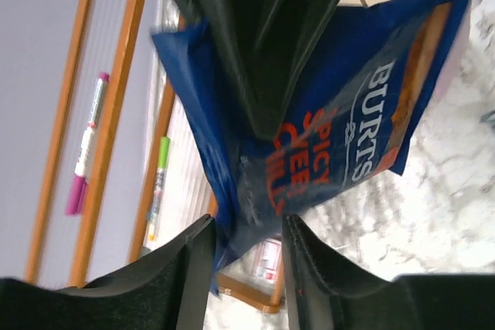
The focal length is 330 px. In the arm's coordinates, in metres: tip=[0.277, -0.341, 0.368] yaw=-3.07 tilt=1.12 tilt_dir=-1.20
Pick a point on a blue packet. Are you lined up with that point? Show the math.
Blue packet: at (364, 88)
Going straight down, the gripper lands at: (248, 220)
Offset right in the picture ≈ 0.049 m
Offset up in the picture ≈ 0.061 m
Picture right, in the arm's axes = (cos(yaw), sin(yaw)) = (cos(-3.07), sin(-3.07)) = (-0.997, -0.072)
Picture up, in the arm's axes = (-sin(yaw), cos(yaw)) = (0.072, -0.997)
Move = offset right × picture right + offset up × picture up = 0.049 × (-0.997, -0.072) + 0.061 × (0.072, -0.997) = (-0.044, -0.064) m
Goal = tip + move = (0.277, -0.341) + (-0.044, -0.064) = (0.233, -0.405) m
Length of the move = √((-0.044)² + (-0.064)²) = 0.078 m
Lined up (within 0.02 m)? 0.078 ≥ 0.02, so no
